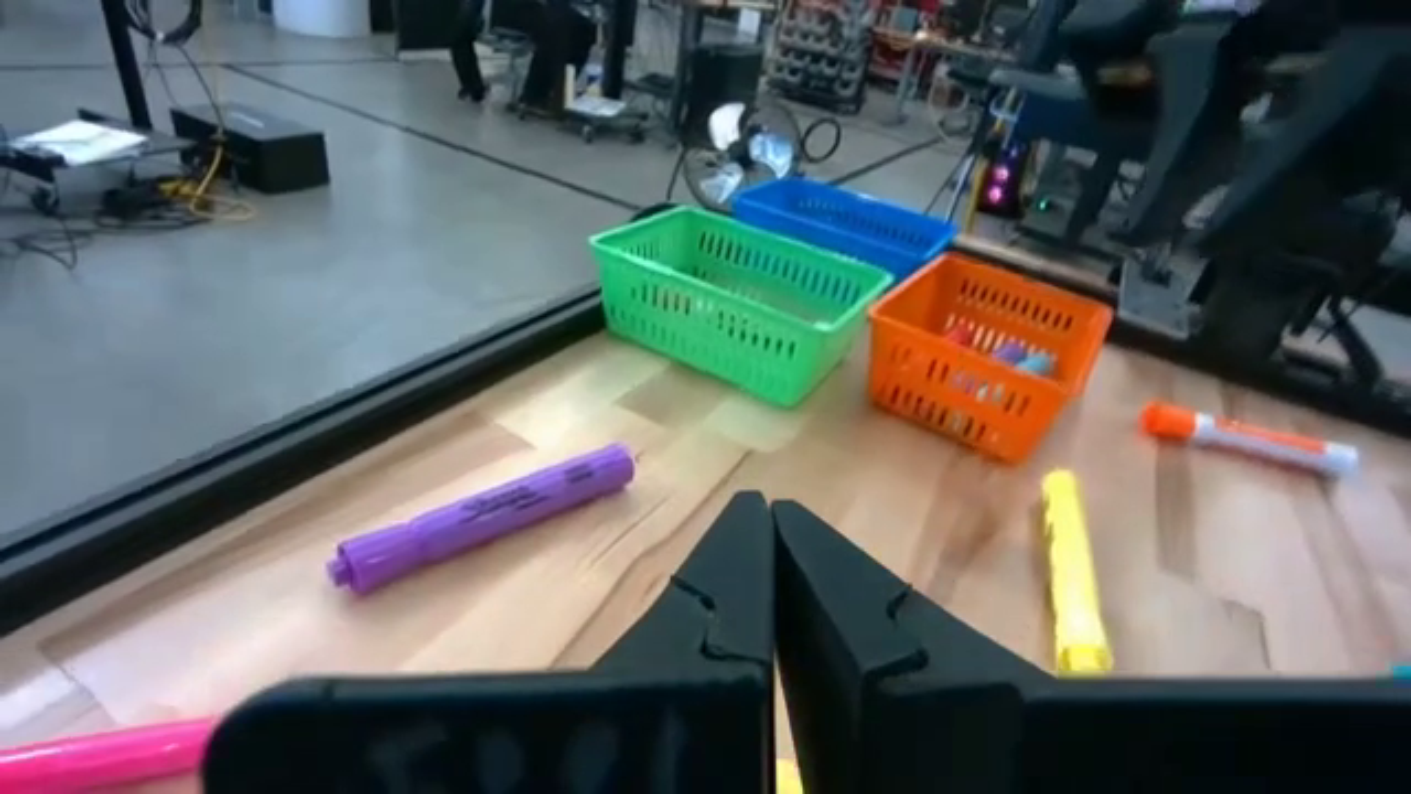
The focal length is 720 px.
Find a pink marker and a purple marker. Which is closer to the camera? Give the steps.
Pink marker: pixel (155, 750), depth ≈ 18.1 cm
Purple marker: pixel (380, 554), depth ≈ 24.0 cm
Compare the depths: 18.1 < 24.0
Answer: pink marker
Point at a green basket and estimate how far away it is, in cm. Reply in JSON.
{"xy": [728, 296], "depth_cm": 36.5}
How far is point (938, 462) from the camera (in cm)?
37.1
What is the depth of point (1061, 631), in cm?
26.4
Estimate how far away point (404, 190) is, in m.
2.904
